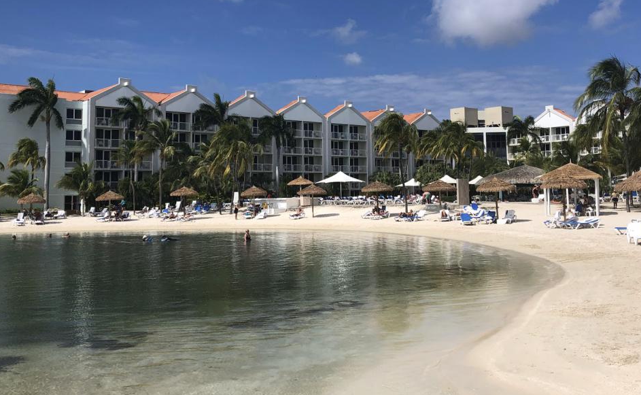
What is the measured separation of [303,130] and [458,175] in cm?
1956

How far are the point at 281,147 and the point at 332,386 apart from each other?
54.0 m

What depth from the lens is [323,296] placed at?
1158cm

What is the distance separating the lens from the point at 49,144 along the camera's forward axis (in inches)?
1925

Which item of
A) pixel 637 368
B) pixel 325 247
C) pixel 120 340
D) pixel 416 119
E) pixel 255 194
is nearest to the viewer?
pixel 637 368

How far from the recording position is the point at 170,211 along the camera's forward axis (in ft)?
143

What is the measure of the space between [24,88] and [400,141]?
36811 mm

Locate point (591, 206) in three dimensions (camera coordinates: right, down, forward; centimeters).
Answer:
(1649, 54, 3113)

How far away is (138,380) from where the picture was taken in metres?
6.37

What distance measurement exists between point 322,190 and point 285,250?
1650 cm

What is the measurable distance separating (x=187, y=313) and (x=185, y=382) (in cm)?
416

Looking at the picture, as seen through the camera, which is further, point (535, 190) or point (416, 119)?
point (416, 119)

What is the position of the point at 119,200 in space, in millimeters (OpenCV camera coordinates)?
(-18529, 305, 48928)

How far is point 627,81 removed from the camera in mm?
31956

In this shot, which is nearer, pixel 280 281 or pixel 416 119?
pixel 280 281

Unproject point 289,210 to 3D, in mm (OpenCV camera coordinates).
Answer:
(-2556, 1059, 43050)

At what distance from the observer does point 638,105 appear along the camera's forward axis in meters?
30.8

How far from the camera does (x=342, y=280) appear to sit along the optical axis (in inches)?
538

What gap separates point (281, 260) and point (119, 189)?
3578cm

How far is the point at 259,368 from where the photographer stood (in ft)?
21.8

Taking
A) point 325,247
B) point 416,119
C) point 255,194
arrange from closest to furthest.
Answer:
1. point 325,247
2. point 255,194
3. point 416,119

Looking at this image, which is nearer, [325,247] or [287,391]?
[287,391]

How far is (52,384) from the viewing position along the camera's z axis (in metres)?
6.36
